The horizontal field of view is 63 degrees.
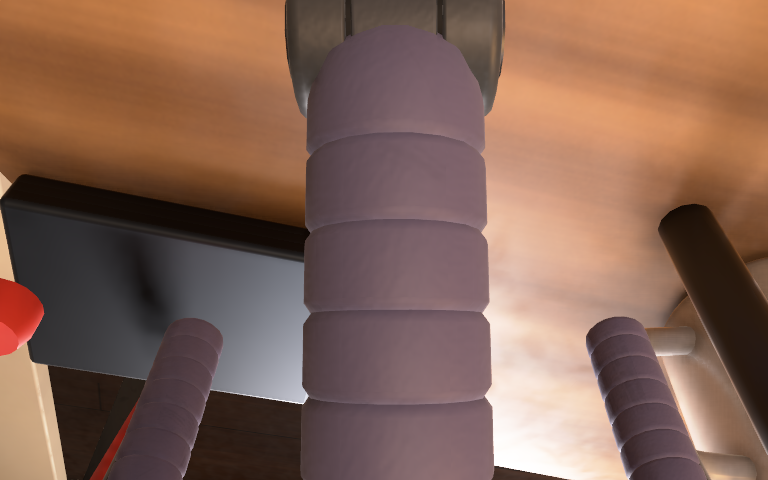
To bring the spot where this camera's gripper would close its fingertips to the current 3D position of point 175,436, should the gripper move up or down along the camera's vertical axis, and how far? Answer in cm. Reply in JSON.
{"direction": "down", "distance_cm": 4.0}

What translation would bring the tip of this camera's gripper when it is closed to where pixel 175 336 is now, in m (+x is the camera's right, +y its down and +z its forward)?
(-0.051, 0.022, 0.010)

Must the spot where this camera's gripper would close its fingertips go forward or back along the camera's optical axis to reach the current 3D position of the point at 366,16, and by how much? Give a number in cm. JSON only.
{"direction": "back", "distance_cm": 8.7}

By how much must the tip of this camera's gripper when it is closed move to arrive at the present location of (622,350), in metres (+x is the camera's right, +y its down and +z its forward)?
(0.048, 0.024, 0.004)

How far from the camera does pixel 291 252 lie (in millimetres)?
224

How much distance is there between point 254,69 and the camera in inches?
7.71

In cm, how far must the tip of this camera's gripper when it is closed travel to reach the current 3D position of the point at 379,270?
9.2

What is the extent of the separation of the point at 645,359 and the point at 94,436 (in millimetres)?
2020

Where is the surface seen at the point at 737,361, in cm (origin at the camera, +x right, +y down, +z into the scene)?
(10.2, 3.5, 18.1)

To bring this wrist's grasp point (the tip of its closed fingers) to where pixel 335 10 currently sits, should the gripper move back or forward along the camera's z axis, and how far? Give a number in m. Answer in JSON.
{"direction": "back", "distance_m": 0.087}

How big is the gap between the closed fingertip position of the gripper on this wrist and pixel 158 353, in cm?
6.1

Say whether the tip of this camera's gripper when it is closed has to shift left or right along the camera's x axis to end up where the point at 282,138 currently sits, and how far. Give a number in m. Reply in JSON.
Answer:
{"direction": "left", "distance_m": 0.038}

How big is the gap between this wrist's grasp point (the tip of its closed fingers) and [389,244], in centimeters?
9.2

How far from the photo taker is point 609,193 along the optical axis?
225 mm

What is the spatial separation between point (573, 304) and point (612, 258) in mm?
28

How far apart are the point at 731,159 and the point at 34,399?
28.78 inches

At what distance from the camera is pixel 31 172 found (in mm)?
225

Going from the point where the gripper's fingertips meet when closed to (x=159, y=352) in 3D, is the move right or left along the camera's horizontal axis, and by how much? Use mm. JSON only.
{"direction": "left", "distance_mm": 55}

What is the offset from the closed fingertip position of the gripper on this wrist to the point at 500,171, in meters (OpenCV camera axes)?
(0.037, -0.024, 0.087)

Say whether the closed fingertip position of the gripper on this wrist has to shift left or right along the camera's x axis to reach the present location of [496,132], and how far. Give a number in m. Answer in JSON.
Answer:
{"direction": "right", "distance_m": 0.034}
